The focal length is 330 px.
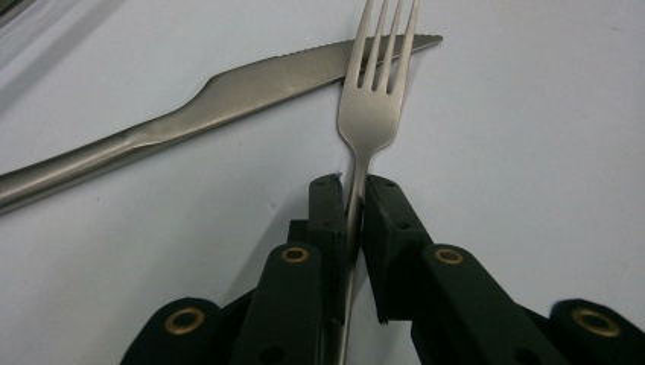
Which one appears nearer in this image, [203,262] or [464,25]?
[203,262]

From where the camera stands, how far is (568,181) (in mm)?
126

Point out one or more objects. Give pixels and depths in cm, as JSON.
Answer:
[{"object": "fork", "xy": [370, 114], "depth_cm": 12.7}, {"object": "knife", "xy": [228, 102], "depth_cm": 12.7}]

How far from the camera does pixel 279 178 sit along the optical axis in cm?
11.9

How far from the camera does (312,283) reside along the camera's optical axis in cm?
6.1

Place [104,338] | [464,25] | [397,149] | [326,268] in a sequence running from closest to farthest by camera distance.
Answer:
[326,268] → [104,338] → [397,149] → [464,25]

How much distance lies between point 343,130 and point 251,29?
0.063 metres

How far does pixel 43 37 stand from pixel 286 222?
128mm

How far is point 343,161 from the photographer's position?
0.123m

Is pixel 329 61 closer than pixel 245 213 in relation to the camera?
No

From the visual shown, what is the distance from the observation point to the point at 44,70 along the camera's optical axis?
130mm

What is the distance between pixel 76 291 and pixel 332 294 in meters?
0.084

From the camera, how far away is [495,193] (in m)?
0.122

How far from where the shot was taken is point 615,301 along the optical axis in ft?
0.365

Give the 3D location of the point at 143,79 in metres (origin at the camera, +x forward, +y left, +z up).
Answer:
(0.131, 0.071, 0.041)

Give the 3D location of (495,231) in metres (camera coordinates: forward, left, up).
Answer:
(0.117, -0.061, -0.018)

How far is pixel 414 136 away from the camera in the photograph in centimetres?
12.8

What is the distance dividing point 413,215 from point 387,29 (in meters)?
0.098
